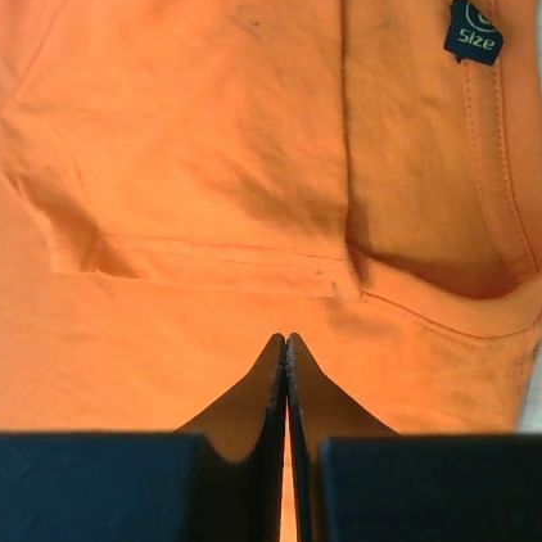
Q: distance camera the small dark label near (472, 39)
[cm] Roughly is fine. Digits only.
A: 14
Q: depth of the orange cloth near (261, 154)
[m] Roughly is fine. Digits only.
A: 0.19
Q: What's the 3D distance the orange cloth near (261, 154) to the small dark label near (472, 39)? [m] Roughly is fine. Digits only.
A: 0.08
